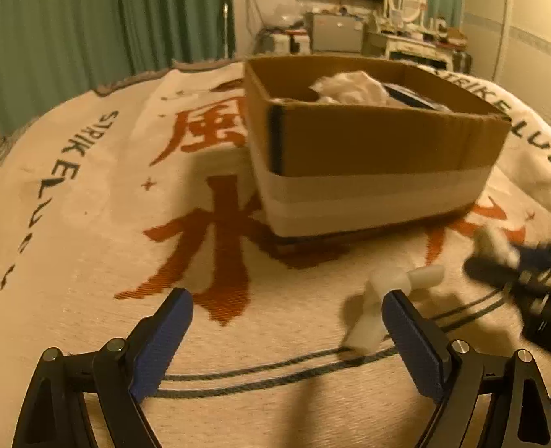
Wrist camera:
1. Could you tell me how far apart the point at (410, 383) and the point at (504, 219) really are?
8.6 in.
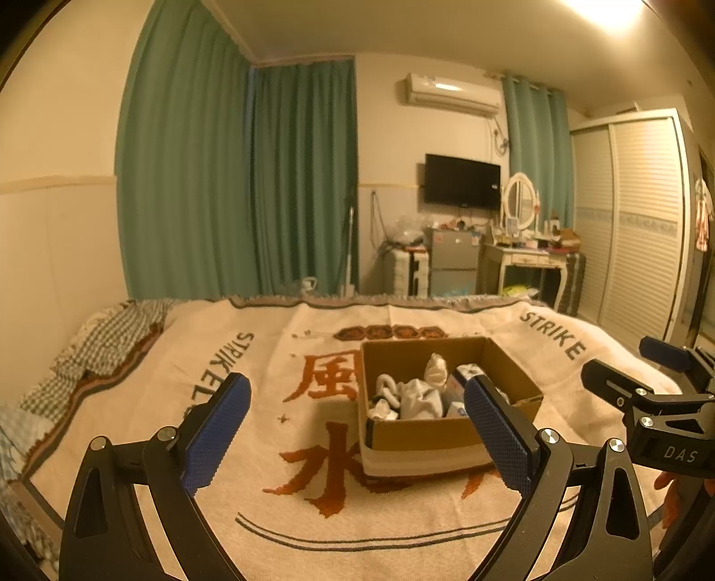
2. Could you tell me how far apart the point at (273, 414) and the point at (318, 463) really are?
4.8 in.
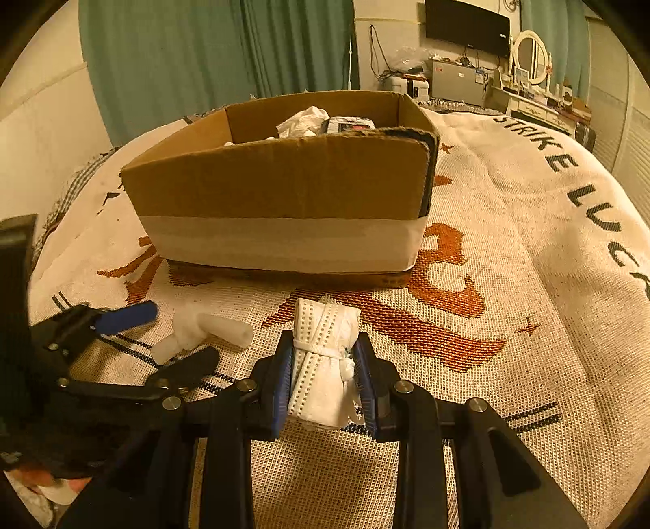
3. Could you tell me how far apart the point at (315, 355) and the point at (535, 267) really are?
7.8 in.
